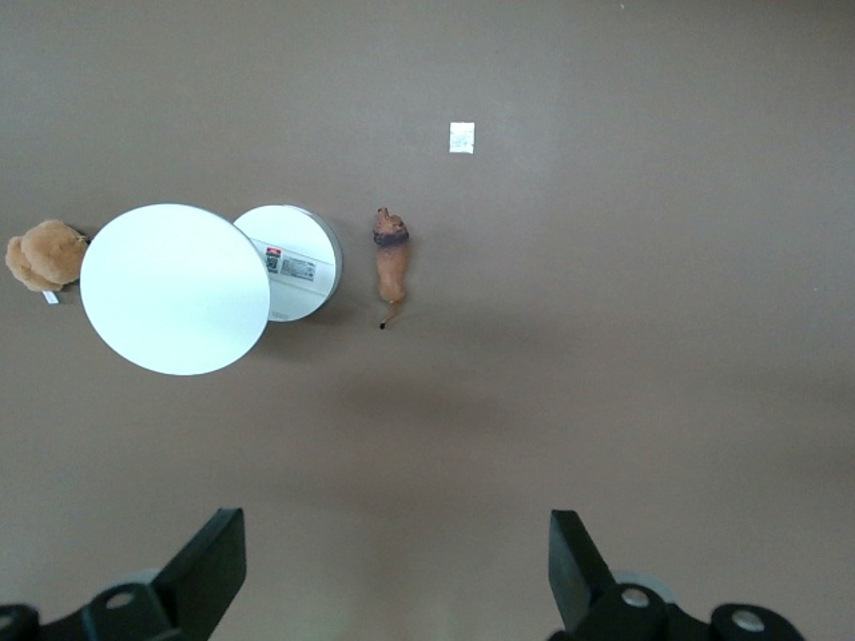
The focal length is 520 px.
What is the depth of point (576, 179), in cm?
52.9
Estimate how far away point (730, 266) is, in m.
0.546
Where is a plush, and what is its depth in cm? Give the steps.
Pixel: (43, 257)
Endpoints: (13, 275), (85, 237)
Size in pixels = sqrt((85 - 13)^2 + (275 - 237)^2) = 81 px
Physical size ≈ 7.9 cm
Depth = focal length * physical size / size in pixels = 520 * 7.9 / 81 = 50.7 cm
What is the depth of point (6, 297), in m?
0.562
